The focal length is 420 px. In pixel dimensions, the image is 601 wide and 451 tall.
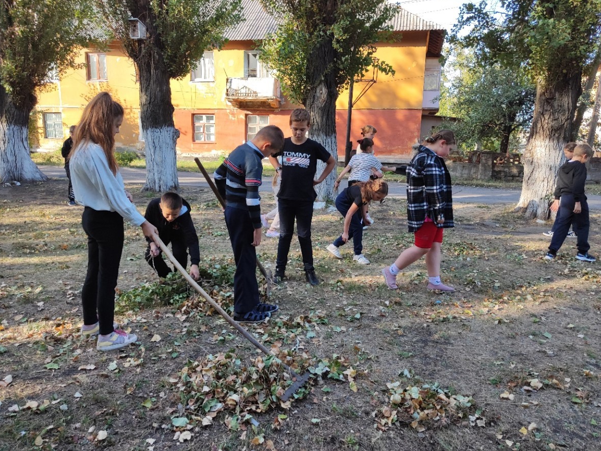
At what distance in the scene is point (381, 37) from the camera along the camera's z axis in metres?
9.47

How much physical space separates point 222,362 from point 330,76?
7295 mm

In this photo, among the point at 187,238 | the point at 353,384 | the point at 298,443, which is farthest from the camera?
the point at 187,238

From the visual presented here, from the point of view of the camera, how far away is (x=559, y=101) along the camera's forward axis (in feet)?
27.9

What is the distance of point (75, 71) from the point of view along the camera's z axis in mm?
26075

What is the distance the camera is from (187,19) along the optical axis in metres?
10.4

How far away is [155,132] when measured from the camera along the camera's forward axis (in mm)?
11242

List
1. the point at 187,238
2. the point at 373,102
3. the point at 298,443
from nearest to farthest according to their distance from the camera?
1. the point at 298,443
2. the point at 187,238
3. the point at 373,102

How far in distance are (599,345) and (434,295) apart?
1602mm

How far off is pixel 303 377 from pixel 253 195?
4.92 feet

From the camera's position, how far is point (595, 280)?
545 cm

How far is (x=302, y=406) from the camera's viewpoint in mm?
2797

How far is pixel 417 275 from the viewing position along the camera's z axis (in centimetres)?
551

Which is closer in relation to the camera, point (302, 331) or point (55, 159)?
point (302, 331)

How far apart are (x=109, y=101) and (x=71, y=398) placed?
6.69 feet

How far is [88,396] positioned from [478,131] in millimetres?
20116

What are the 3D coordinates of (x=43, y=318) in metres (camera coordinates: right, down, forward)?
(-2.44, 0.89, 4.07)

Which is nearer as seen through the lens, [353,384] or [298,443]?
[298,443]

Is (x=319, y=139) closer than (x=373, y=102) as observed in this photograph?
Yes

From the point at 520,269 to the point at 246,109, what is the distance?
70.0ft

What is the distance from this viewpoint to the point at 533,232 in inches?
323

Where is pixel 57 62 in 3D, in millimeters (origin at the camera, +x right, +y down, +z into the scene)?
(-7714, -5189, 13529)

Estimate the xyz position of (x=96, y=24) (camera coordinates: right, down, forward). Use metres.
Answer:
(-5.36, -5.27, 11.16)
